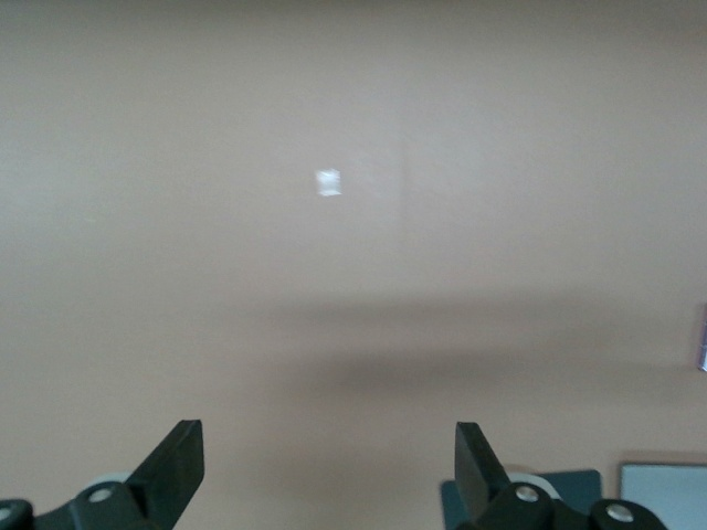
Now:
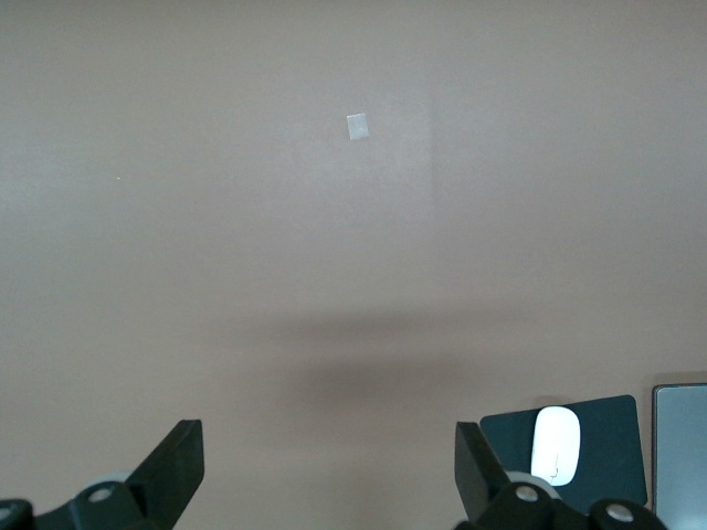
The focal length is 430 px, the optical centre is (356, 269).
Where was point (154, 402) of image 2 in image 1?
[117, 441]
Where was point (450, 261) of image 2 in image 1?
[415, 322]
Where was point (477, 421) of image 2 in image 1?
[437, 484]
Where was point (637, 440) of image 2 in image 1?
hidden
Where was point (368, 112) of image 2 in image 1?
[339, 168]
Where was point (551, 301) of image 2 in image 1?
[517, 369]
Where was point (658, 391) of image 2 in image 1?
[625, 468]
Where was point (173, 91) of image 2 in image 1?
[149, 138]
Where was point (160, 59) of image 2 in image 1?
[137, 106]
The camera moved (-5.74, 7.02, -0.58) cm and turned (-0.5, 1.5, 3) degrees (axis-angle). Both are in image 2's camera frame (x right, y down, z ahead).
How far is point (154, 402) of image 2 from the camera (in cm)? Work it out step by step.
Match in image 1: (117, 441)
Lens distortion: small
Without the rotation = (117, 441) rotated by (0.5, -1.5, -3) degrees = (112, 452)
Shift in y = 452 − 402 = 50 px
Pixels from centre = 452 − 269 = 183 px
Depth = (focal length × move down − pixels from centre × move ahead) / shift = (430 × 7.02 − 183 × (-0.58)) / 50 = (3018.6 − (-106.14)) / 50 = 3124.74 / 50 = 62.5 cm
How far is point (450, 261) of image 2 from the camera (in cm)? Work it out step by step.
Match in image 1: (415, 322)
Lens distortion: small
Without the rotation = (415, 322) rotated by (0.5, -1.5, -3) degrees = (406, 315)
Shift in y = 315 − 261 = 54 px
Pixels from centre = 315 − 269 = 46 px
Depth = (focal length × move down − pixels from centre × move ahead) / shift = (430 × 7.02 − 46 × (-0.58)) / 54 = (3018.6 − (-26.68)) / 54 = 3045.28 / 54 = 56.4 cm
